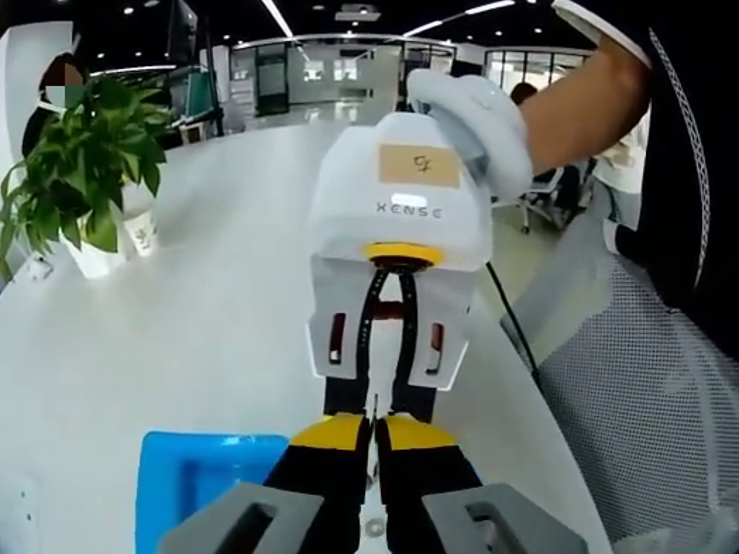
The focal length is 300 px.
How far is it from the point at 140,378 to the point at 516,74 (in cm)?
641.3

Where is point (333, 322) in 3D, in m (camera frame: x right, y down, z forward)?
(-0.018, 0.023, 0.151)

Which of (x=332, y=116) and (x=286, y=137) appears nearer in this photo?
(x=286, y=137)

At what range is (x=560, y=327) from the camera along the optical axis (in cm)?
27.8

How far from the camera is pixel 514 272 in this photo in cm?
164.1

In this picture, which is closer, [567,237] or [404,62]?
[567,237]

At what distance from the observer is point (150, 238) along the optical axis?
0.425 meters

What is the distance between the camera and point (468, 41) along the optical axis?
4.390 meters

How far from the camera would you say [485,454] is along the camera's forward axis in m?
0.206

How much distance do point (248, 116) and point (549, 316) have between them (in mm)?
5895

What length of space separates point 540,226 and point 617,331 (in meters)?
2.305

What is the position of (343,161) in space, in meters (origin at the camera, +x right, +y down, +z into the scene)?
(-0.009, -0.039, 0.094)

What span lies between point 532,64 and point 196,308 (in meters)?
6.217

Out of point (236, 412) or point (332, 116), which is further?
point (332, 116)

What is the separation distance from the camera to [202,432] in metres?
0.212

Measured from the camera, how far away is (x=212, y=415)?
0.746 feet

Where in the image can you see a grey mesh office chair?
(635, 409)

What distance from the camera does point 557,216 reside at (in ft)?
6.877
